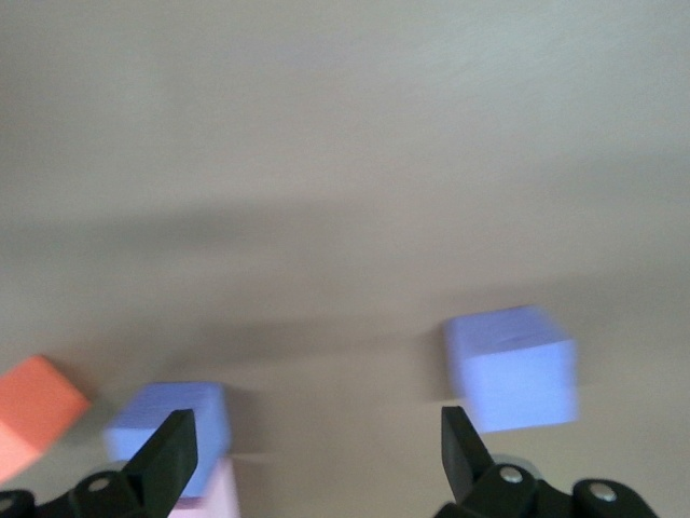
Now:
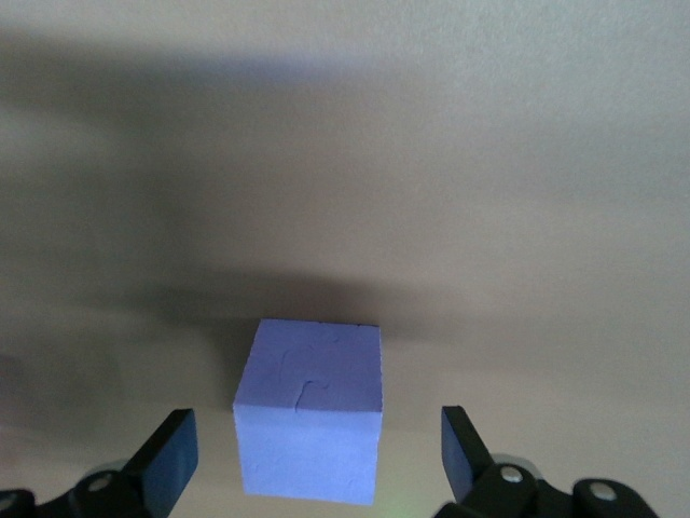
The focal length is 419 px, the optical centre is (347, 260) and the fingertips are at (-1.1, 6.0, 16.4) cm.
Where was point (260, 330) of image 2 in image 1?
[459, 324]
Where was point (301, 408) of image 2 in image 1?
[513, 350]
